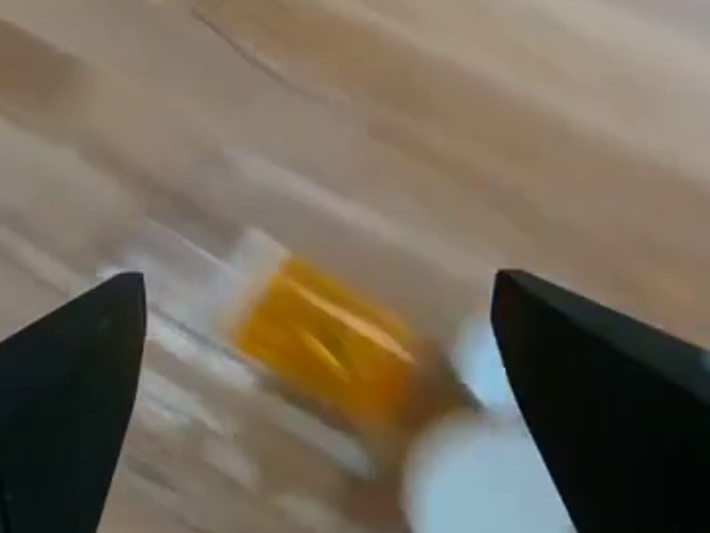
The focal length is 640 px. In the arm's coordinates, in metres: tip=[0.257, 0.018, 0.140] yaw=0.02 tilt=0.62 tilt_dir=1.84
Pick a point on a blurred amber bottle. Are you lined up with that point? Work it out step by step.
Blurred amber bottle: at (325, 347)
Where the gripper would land if lowered vertically: (359, 320)
Error right in the picture ~ -0.013 m
Error up in the picture ~ -0.011 m
Picture right, in the arm's axes = (cos(yaw), sin(yaw)) = (cos(0.02), sin(0.02)) = (1.000, 0.020)
Picture up, in the arm's axes = (-sin(yaw), cos(yaw)) = (-0.020, 1.000)
Move = error right * picture right + error up * picture up = -0.013 * (1.000, 0.020) + (-0.011) * (-0.020, 1.000) = (-0.013, -0.011) m
Goal = tip + move = (0.257, 0.018) + (-0.013, -0.011) = (0.244, 0.007) m
Distance to move = sqrt((-0.013)**2 + (-0.011)**2) = 0.017 m
Lined up (within 0.02 m)? 0.017 < 0.02, so yes
